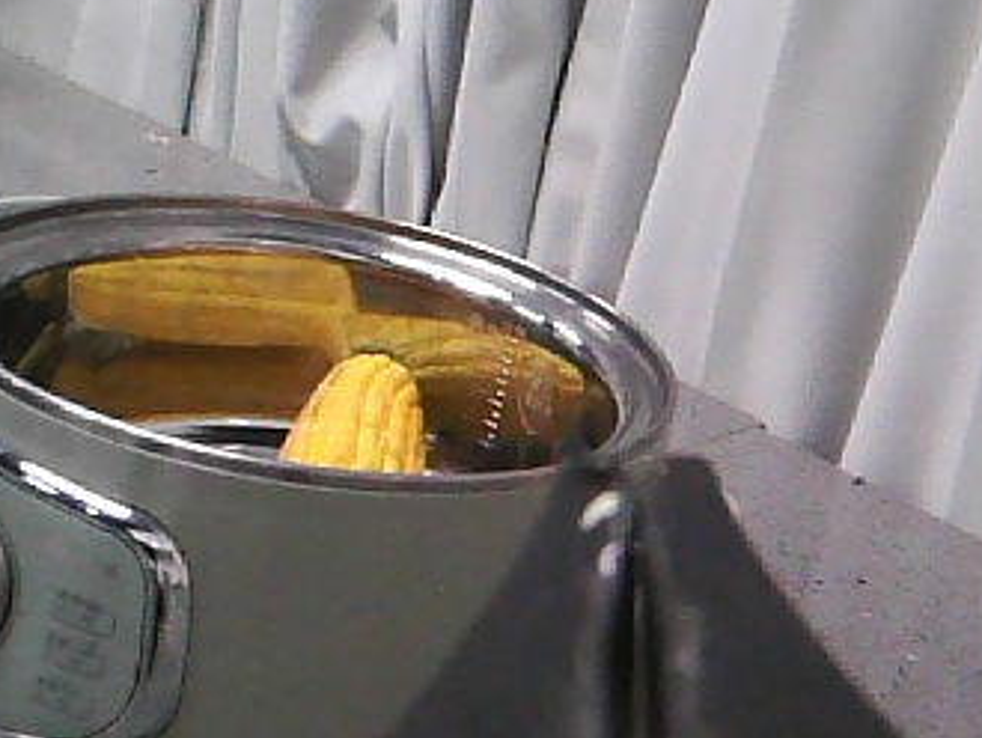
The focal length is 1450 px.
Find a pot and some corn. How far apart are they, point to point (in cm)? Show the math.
Pot: pixel (108, 593), depth ≈ 36.1 cm
Corn: pixel (358, 421), depth ≈ 49.5 cm
Offset in the image plane ≈ 3.9 cm
Depth offset = 49.5 − 36.1 = 13.4 cm
Total distance = √(offset in the image plane² + depth offset²) = √(3.9² + 13.4²) = 14.0 cm
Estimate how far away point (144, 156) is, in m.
1.10
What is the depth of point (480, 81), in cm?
97.6
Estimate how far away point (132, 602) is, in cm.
36.0
